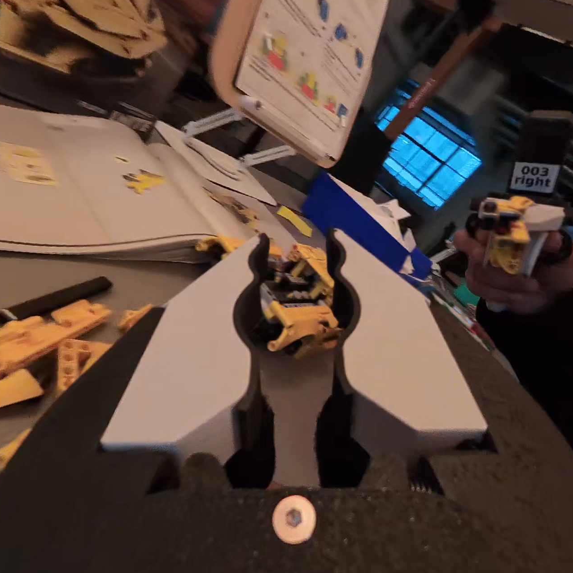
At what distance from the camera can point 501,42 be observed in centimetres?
86.4

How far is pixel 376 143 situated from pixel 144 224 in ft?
5.53

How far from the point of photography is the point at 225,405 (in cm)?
7.1

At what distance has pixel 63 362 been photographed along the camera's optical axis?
0.603ft

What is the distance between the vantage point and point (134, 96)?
1.408 ft

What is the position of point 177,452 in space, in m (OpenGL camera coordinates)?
(-0.019, -0.028, -0.065)

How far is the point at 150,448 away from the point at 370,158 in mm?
1884

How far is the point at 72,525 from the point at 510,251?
24.6cm

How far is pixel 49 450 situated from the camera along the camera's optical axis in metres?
0.07

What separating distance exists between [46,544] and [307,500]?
0.120 feet

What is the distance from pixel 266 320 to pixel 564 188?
549.5 cm

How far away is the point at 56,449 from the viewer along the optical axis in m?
0.07

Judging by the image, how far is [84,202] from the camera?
28.9cm

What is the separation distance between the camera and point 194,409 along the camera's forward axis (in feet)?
0.23

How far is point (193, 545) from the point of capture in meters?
0.05

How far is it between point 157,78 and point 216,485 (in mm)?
491

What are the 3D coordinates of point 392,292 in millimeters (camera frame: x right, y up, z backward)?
(30, -1, -99)

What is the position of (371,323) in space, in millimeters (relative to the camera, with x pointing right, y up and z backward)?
(21, -9, -89)
